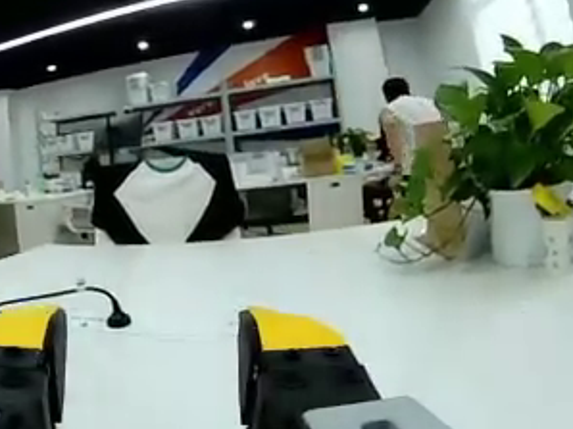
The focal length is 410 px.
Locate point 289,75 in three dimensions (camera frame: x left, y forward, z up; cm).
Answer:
(-8.4, 504.1, 175.2)

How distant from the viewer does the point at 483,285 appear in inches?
22.68

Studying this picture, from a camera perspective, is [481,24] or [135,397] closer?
[135,397]

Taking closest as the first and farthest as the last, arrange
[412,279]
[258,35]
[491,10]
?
[412,279]
[491,10]
[258,35]

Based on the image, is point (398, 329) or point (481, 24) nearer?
point (398, 329)

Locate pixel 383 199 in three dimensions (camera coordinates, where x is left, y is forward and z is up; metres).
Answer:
(-0.860, 3.514, 0.103)

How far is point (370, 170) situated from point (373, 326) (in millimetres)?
2443

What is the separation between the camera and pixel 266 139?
5033 millimetres

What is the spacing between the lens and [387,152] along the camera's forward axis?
3.266 meters

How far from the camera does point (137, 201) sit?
4.019 ft

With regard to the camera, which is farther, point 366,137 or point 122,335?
point 366,137

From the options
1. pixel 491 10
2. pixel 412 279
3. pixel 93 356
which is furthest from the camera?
pixel 491 10

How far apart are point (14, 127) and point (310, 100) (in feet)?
13.415

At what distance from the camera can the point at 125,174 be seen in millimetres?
1244

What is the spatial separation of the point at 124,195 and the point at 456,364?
3.637 feet

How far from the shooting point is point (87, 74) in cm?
480.7

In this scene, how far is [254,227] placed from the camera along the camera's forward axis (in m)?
3.807

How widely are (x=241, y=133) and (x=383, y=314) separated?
4.650 metres

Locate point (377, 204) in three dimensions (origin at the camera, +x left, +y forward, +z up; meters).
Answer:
(-0.798, 3.478, 0.056)

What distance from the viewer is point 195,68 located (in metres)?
4.992

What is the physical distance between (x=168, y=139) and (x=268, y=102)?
138.3 cm

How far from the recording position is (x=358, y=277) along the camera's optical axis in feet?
2.371

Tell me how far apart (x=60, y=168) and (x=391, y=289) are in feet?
16.985
